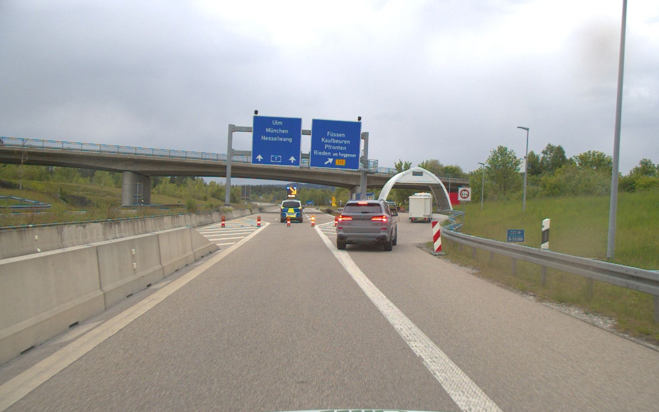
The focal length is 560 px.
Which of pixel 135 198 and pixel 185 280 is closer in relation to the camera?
pixel 185 280

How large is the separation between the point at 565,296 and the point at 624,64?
30.5ft

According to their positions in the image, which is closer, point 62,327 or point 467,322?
point 62,327

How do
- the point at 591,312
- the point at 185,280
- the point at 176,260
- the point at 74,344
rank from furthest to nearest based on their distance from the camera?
the point at 176,260, the point at 185,280, the point at 591,312, the point at 74,344

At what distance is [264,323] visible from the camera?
727 centimetres

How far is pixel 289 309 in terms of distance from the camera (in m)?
8.27

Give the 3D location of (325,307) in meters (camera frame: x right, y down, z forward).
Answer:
(-0.06, 1.47, 8.47)

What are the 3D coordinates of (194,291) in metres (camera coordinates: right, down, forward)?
(-2.40, 1.44, 9.92)

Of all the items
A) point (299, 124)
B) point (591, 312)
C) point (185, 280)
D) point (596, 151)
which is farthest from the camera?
point (596, 151)

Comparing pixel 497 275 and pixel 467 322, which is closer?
pixel 467 322

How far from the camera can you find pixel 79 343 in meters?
6.10

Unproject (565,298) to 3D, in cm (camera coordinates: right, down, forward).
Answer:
(400, 150, 943)

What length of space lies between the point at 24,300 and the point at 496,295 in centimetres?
734

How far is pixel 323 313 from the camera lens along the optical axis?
8017mm

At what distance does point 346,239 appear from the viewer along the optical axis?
18787 mm

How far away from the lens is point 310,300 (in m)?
9.19

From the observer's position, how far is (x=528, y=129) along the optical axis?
128 ft

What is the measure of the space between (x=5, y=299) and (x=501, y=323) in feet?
19.1

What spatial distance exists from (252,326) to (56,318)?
7.35 feet

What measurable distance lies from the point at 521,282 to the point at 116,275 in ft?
25.3

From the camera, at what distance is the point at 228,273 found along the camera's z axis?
41.5 ft

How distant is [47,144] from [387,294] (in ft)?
268

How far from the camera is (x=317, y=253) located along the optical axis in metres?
18.5
